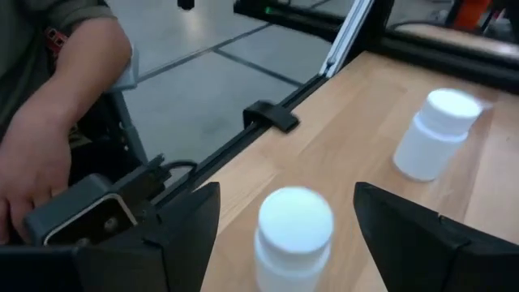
Scanning the gripper right-to-left across the camera view, does it line up with the white cap located at (451,109) before or after crossing where it is now? Answer: Before
If you push the white cap located at (451,109) sideways from its left side, as seen from the camera, does it move away from the gripper or toward the gripper? Answer: Away from the gripper
